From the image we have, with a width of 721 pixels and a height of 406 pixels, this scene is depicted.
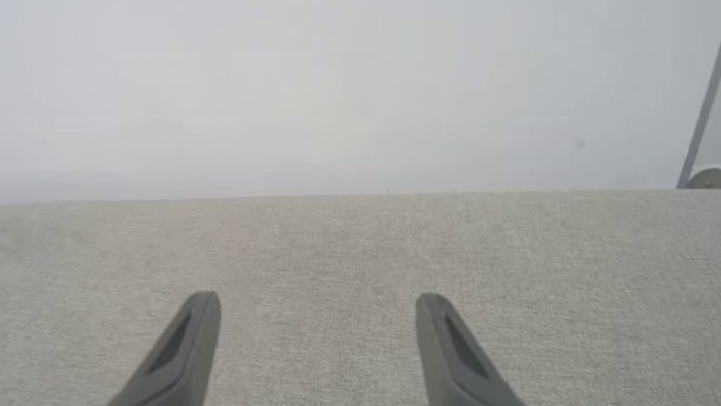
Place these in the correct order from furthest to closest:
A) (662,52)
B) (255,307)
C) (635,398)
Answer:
(662,52) → (255,307) → (635,398)

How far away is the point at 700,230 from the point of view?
1.083 ft

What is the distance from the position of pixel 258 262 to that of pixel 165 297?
61 mm

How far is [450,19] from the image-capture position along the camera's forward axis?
486 mm

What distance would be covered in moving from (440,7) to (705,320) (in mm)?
340

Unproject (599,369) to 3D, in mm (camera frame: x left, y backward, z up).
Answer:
(-108, -235, -76)

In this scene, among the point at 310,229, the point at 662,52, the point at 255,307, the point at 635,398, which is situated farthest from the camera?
the point at 662,52

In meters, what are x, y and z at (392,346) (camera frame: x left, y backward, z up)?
(-0.015, -0.251, -0.072)

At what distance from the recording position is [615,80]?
19.79 inches

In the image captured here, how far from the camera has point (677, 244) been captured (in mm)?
316

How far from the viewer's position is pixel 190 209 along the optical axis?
15.87 inches

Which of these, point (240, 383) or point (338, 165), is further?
point (338, 165)

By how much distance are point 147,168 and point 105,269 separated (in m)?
0.30

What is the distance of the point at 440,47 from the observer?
500mm

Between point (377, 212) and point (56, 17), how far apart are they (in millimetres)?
419

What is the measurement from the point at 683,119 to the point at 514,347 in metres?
0.39

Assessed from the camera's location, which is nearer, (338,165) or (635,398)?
(635,398)

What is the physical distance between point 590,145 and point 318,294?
1.240 ft

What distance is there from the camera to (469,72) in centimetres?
51.1

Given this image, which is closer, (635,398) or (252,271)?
(635,398)

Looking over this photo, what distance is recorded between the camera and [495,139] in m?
0.55

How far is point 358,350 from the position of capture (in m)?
0.25

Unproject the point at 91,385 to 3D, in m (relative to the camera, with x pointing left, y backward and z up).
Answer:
(0.137, -0.239, -0.093)
